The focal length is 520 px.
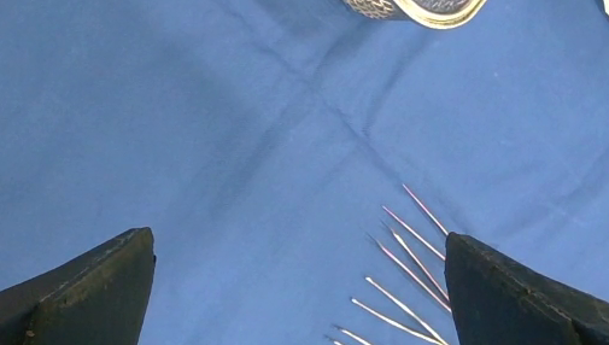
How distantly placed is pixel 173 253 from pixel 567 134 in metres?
0.263

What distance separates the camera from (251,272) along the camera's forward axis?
0.969ft

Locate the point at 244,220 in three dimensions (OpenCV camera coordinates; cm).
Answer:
(-3.3, 2.6, 28.8)

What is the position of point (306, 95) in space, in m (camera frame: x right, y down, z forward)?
(0.001, -0.041, 0.284)

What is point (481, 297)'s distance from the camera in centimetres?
11.7

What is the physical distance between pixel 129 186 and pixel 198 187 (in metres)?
0.035

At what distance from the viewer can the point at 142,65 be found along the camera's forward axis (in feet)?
0.838

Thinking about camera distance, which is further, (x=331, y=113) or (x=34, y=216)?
(x=331, y=113)

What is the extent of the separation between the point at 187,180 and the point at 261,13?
0.094 meters

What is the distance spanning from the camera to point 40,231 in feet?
0.842

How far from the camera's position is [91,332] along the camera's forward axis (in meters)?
0.105

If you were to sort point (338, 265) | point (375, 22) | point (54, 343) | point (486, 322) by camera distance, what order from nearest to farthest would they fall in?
point (54, 343) < point (486, 322) < point (375, 22) < point (338, 265)

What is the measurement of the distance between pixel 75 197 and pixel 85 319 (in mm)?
171

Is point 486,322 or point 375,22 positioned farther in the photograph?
point 375,22

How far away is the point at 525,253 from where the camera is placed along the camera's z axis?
0.354 metres

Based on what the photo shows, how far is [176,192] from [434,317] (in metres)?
0.188

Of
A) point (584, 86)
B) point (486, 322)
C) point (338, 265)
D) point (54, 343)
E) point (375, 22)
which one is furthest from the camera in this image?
point (584, 86)

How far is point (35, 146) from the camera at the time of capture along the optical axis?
0.248 m

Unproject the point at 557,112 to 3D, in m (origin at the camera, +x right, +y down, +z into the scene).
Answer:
(0.165, -0.039, 0.339)

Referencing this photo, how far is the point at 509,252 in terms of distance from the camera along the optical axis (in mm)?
350

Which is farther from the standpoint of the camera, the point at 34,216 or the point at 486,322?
the point at 34,216

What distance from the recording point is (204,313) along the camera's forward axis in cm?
29.2

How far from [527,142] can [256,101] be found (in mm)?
181
